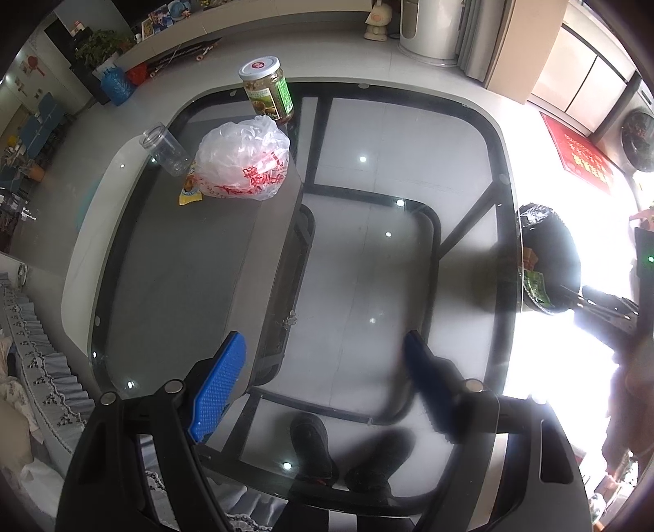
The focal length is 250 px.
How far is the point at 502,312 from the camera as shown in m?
0.262

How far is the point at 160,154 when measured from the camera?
12.12 inches

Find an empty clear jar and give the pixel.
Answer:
(166, 149)

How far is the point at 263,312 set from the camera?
0.478 m

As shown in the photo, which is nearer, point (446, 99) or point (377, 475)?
point (446, 99)

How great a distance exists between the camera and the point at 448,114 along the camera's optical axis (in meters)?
0.366

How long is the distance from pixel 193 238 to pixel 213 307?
0.122 meters

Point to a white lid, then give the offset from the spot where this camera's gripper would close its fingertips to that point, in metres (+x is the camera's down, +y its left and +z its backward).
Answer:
(261, 67), offset (-0.318, 0.085, -0.122)

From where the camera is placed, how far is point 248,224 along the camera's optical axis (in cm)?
36.6

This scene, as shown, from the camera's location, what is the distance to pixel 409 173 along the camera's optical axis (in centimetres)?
80.2

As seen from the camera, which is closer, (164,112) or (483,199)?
(483,199)

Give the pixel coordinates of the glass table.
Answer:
[172, 262]

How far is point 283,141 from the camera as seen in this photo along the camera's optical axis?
0.918ft

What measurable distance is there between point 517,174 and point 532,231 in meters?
0.519

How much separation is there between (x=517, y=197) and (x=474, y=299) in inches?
18.52

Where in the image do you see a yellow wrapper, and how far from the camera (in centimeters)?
(191, 192), 33.4 centimeters

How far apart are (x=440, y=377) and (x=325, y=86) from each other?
0.510 m

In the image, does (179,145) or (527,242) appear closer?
(179,145)

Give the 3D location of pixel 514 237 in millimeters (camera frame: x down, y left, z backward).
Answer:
(-50, -268, -274)

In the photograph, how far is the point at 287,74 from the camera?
3.446 feet

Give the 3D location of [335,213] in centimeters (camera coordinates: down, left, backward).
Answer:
(-19.2, -4.1, -79.5)
